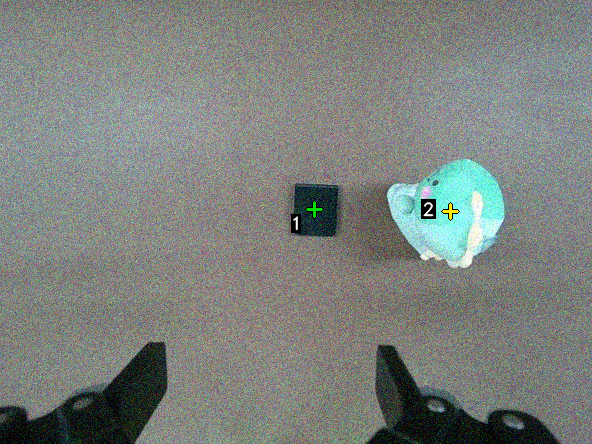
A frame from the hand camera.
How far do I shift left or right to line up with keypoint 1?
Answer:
4.2 cm right
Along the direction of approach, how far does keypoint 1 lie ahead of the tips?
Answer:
43.5 cm
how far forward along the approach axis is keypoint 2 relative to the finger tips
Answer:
25.8 cm
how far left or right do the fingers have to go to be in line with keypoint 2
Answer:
19.1 cm right
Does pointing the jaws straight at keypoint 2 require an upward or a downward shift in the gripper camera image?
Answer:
up
